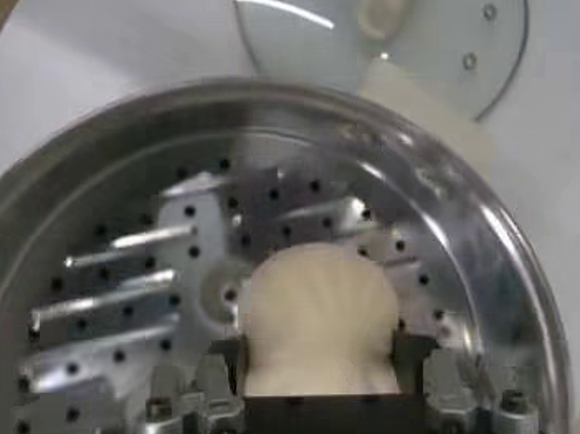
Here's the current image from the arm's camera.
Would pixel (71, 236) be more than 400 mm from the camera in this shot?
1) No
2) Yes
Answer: 1)
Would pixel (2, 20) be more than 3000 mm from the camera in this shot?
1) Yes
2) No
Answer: 2)
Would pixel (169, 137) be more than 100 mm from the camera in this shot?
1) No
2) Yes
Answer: 2)
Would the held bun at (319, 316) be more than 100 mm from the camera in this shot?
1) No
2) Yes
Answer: 2)
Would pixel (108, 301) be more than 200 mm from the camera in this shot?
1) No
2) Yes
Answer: 2)
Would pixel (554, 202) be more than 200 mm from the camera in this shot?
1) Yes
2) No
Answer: 1)
